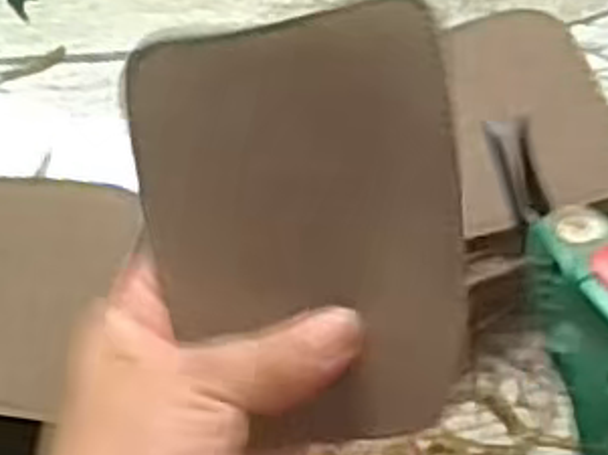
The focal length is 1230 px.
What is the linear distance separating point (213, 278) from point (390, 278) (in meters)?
0.050

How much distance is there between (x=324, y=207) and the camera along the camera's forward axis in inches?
13.24

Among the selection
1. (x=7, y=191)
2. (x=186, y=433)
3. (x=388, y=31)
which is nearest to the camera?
(x=186, y=433)

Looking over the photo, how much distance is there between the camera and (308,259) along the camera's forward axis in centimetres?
33.8

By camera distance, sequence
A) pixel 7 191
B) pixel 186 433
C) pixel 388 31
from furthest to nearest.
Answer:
pixel 7 191 > pixel 388 31 > pixel 186 433

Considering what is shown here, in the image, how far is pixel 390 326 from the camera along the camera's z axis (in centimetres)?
33.4

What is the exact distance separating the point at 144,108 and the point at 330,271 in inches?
2.71

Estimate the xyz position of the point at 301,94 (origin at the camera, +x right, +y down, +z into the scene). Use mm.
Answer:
(-1, -36, 334)

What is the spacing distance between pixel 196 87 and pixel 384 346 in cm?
8.7

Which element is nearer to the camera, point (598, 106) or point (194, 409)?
point (194, 409)

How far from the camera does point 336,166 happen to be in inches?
13.18

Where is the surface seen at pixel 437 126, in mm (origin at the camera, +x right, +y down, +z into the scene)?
(35, -27, 329)

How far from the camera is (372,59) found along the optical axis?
1.084 ft

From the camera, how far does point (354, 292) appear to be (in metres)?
0.336

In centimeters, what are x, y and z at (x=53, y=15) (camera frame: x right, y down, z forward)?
(-11.4, -9.6, 55.4)

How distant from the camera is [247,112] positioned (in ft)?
1.102

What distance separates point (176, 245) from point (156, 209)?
0.038ft

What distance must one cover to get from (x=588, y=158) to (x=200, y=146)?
0.597 feet

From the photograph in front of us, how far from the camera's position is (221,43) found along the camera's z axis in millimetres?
336

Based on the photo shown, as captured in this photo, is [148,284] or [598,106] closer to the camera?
[148,284]

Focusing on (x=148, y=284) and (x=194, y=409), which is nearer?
(x=194, y=409)

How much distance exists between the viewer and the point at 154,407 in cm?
29.6

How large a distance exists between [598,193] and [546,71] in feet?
0.188
